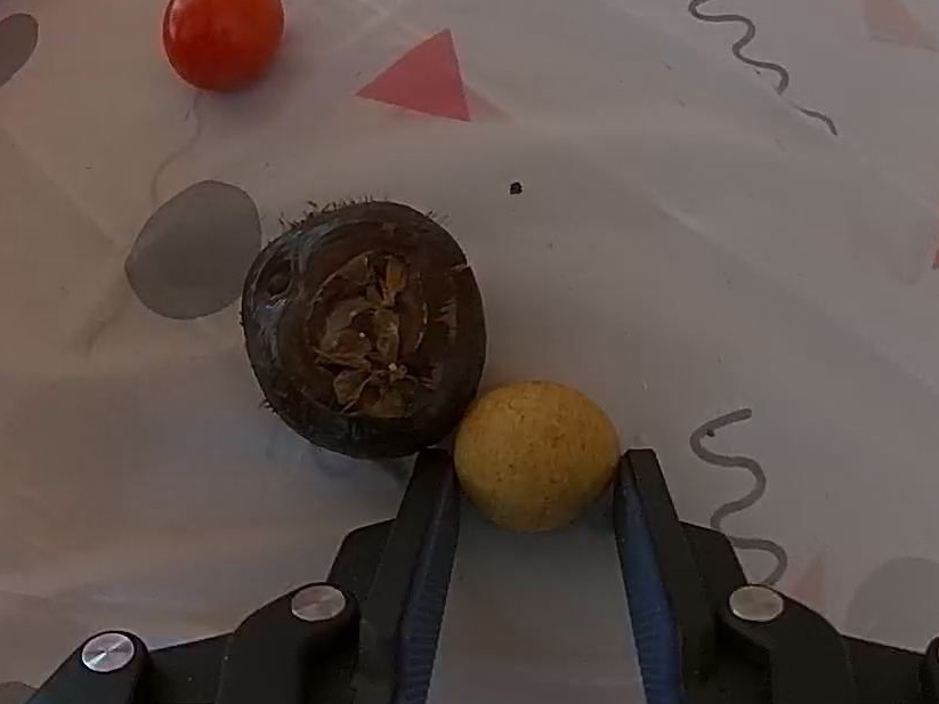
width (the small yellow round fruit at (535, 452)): 24 millimetres
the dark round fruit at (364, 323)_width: 40 millimetres
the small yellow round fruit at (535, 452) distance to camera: 106 millimetres
